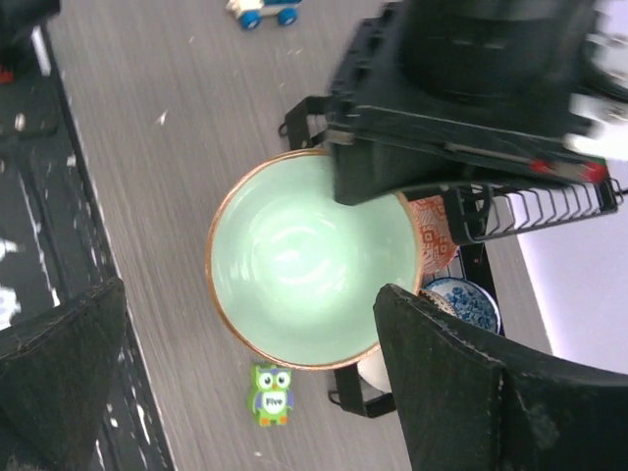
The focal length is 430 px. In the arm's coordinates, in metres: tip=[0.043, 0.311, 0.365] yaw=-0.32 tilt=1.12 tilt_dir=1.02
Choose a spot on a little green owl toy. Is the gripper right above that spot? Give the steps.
Little green owl toy: pixel (273, 399)
Where the gripper would land: (114, 313)
Gap right in the image ≈ 0.186 m
Gap up in the image ≈ -0.101 m
Image right, in the arm's axes = (cos(yaw), sin(yaw)) = (cos(-0.32), sin(-0.32)) = (0.949, -0.315)
Image up, in the arm's axes = (-sin(yaw), cos(yaw)) = (0.315, 0.949)
Move = gap right × image right + gap up × image up = 0.186 × (0.949, -0.315) + (-0.101) × (0.315, 0.949) = (0.145, -0.154) m
Target = tip + move = (0.043, 0.311) + (0.145, -0.154) = (0.188, 0.157) m
Distance to move = √(0.145² + (-0.154)²) = 0.212 m
Lined up (within 0.02 m)? 0.212 ≥ 0.02, so no
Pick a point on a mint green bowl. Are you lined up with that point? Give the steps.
Mint green bowl: pixel (304, 252)
Where the gripper would land: (114, 313)
Gap right in the image ≈ 0.077 m
Gap up in the image ≈ 0.033 m
Image right, in the arm's axes = (cos(yaw), sin(yaw)) = (cos(-0.32), sin(-0.32)) = (0.949, -0.315)
Image up, in the arm's axes = (-sin(yaw), cos(yaw)) = (0.315, 0.949)
Move = gap right × image right + gap up × image up = 0.077 × (0.949, -0.315) + 0.033 × (0.315, 0.949) = (0.083, 0.007) m
Target = tip + move = (0.043, 0.311) + (0.083, 0.007) = (0.126, 0.318) m
Distance to move = √(0.083² + 0.007²) = 0.083 m
Lined up (within 0.02 m)? 0.083 ≥ 0.02, so no
